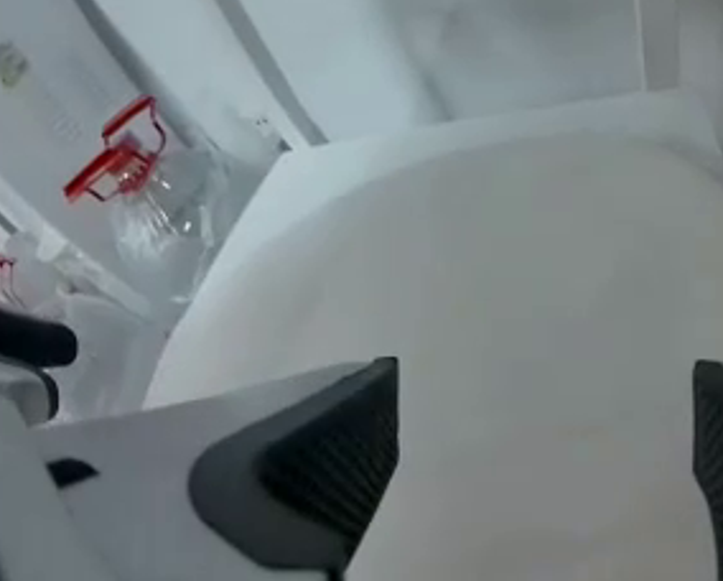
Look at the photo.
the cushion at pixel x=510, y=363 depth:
14 centimeters
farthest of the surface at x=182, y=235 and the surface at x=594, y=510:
the surface at x=182, y=235
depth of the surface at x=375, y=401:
9 centimeters
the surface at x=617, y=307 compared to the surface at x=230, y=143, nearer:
the surface at x=617, y=307
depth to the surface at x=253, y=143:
69 centimeters
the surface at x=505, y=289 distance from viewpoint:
15 centimeters
